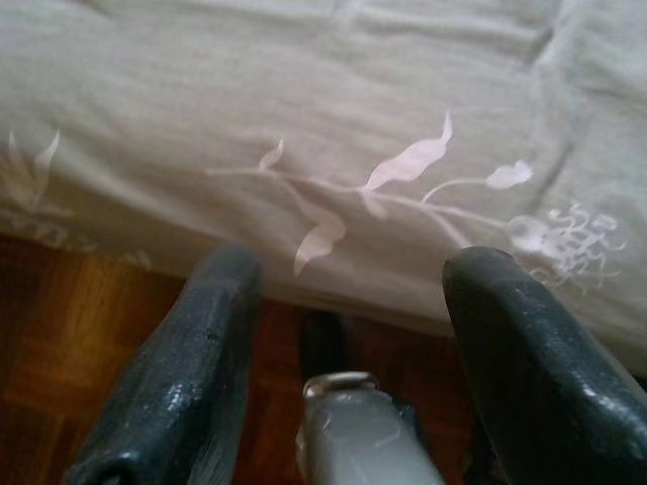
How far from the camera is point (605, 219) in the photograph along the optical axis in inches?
9.85

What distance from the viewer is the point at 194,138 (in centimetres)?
24.8

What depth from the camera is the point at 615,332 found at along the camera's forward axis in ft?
0.879

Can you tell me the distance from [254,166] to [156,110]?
6.9cm

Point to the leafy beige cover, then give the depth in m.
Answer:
(302, 120), 0.249 m

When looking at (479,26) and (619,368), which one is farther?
(479,26)

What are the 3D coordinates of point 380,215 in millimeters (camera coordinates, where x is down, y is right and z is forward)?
(-14, 34, 252)

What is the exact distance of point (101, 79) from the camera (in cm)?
24.8

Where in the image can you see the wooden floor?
(61, 344)

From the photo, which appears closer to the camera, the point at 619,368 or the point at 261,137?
the point at 619,368

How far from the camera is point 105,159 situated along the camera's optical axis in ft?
0.830

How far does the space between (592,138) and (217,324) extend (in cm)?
27.6

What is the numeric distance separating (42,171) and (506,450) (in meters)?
0.297

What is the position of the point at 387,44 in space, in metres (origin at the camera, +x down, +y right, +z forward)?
(-0.122, 0.039, 0.256)

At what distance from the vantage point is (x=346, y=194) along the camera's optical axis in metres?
0.250

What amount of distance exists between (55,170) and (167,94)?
8.9 centimetres

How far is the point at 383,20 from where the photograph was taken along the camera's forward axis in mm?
258

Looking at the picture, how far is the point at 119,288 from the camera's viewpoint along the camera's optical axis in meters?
0.779
